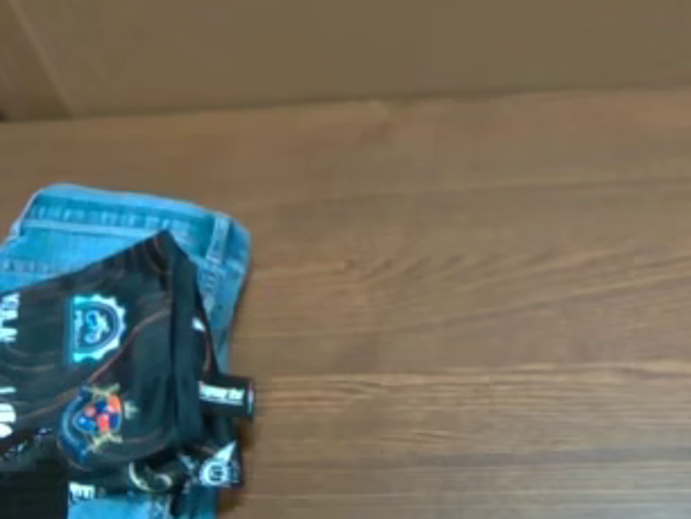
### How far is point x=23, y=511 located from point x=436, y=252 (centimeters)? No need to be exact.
Around 57 centimeters

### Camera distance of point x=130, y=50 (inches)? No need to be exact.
Around 32 inches

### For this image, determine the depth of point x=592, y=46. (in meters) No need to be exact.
Around 0.76 meters

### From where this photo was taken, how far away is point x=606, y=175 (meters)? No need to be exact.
Around 0.69 meters

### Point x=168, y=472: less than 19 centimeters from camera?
No

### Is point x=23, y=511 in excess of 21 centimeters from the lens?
No

